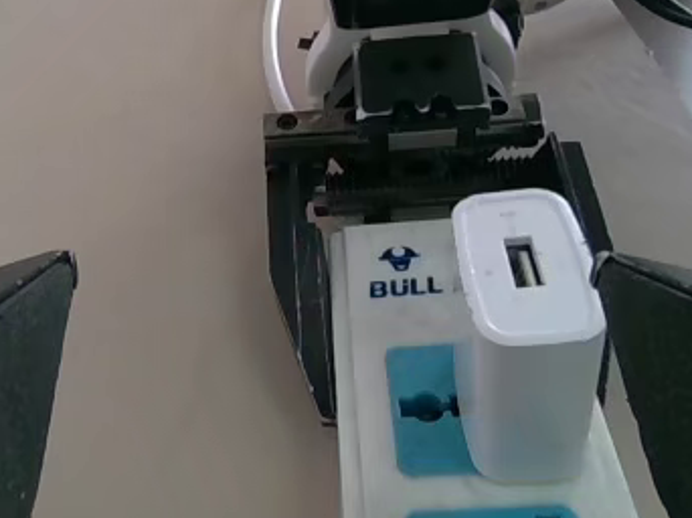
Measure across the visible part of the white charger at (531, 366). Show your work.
Actual size: about 6.1 cm
Edges: (526, 189), (535, 482)
Size in the image = sqrt((535 - 526)^2 + (482 - 189)^2) = 293 px
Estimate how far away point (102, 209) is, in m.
0.305
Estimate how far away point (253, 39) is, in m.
0.385
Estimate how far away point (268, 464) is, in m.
0.219
